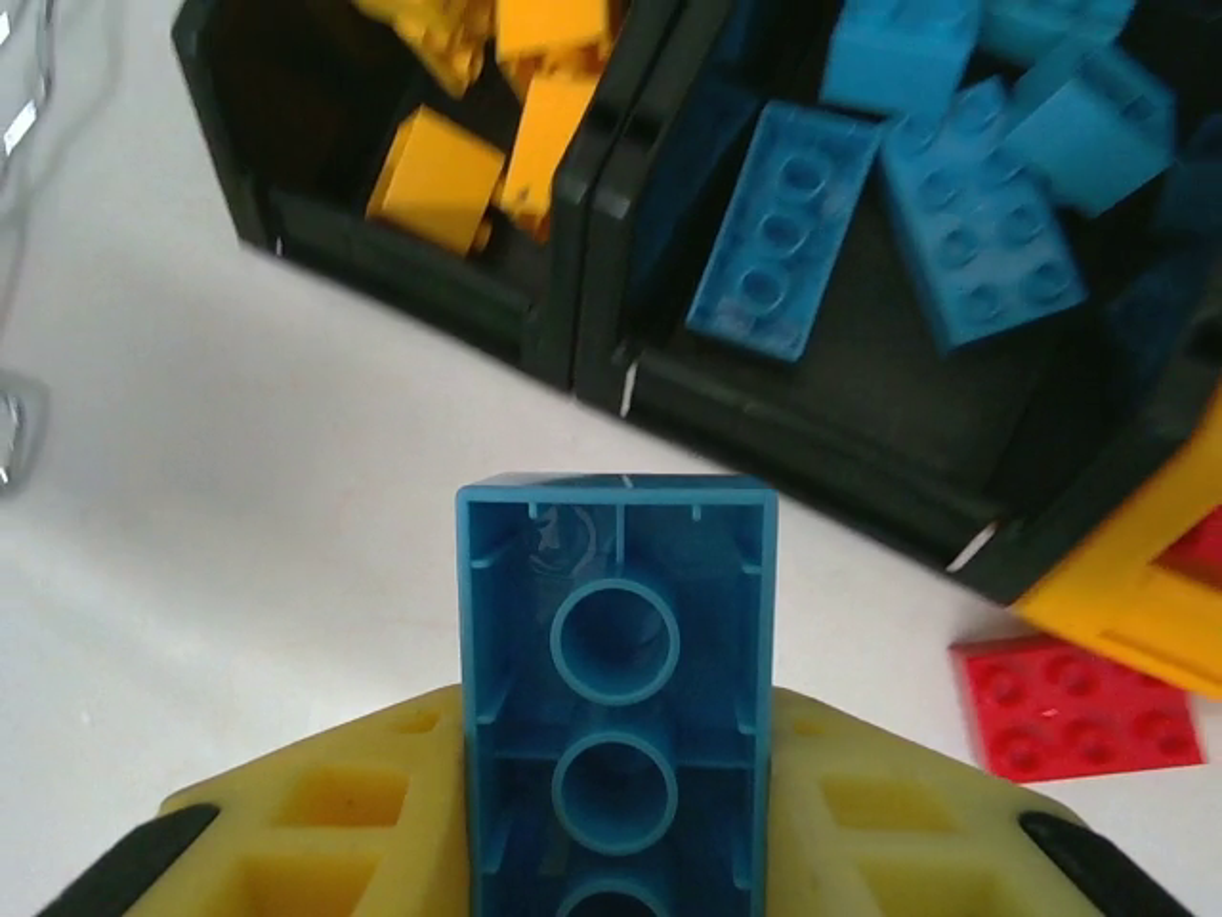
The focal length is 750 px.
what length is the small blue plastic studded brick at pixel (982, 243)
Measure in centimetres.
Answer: around 5.6 cm
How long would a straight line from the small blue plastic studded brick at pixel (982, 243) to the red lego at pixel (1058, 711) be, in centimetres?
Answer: around 11.8 cm
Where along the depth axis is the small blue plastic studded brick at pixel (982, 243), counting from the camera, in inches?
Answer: around 7.5 in
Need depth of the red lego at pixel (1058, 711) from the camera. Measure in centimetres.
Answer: around 18.2 cm
